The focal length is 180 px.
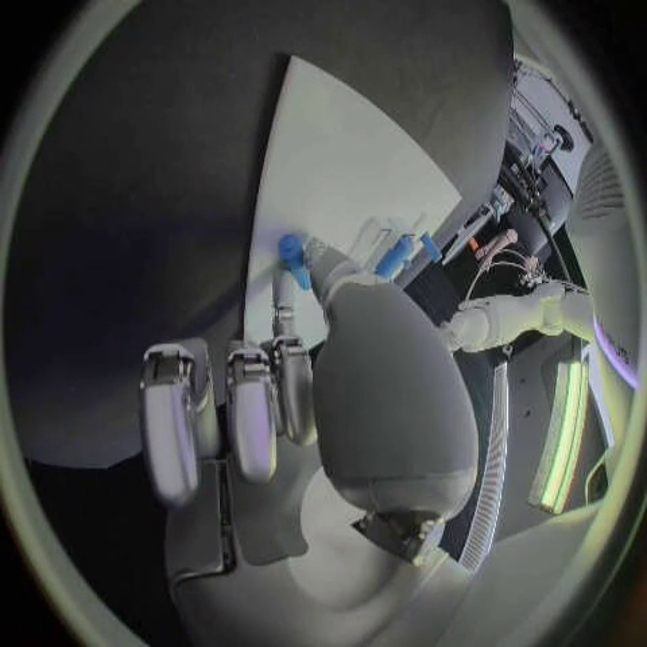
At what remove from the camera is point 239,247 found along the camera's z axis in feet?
0.323

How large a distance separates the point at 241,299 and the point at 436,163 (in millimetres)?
215

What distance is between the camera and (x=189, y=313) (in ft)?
0.350

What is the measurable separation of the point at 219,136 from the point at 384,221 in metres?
0.154

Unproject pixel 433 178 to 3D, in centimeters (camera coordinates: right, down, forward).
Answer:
(12.6, -12.8, 15.4)

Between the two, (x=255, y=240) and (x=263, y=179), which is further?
(x=255, y=240)

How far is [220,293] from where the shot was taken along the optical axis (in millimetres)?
115

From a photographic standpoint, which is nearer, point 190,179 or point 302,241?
point 190,179

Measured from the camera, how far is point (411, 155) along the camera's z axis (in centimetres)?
11.2

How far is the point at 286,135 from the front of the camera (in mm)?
62

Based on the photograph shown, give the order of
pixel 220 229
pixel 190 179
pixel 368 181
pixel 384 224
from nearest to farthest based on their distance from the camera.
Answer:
pixel 190 179, pixel 220 229, pixel 368 181, pixel 384 224

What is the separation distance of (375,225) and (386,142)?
6.7 centimetres

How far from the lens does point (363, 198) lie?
0.126 m

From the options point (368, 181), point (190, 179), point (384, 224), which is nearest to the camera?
point (190, 179)

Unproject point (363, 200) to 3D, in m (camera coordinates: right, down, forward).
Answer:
(0.034, -0.076, 0.127)

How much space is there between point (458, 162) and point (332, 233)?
20.1 cm

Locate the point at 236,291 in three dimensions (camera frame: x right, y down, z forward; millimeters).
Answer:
(-62, -18, 126)

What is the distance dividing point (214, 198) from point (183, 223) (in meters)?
0.017

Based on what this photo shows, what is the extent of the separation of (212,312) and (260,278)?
0.043 m

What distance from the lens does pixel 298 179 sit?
0.277 ft

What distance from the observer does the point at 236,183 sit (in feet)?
0.227

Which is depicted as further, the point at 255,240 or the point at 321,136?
the point at 255,240

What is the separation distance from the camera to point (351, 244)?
0.554 ft
